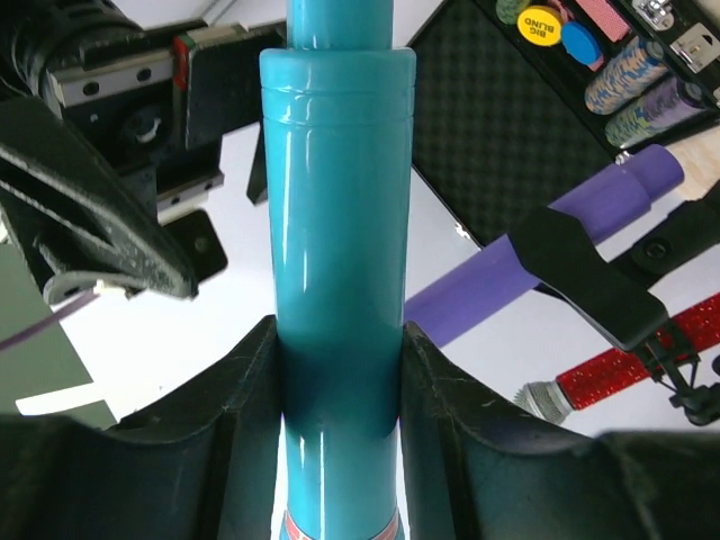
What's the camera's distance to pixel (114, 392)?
90.6 cm.

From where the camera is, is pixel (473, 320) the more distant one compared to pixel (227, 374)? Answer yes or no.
Yes.

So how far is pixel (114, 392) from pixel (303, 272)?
95.2 cm.

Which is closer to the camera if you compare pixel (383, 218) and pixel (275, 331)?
Pixel (383, 218).

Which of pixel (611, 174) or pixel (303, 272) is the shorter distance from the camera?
Pixel (303, 272).

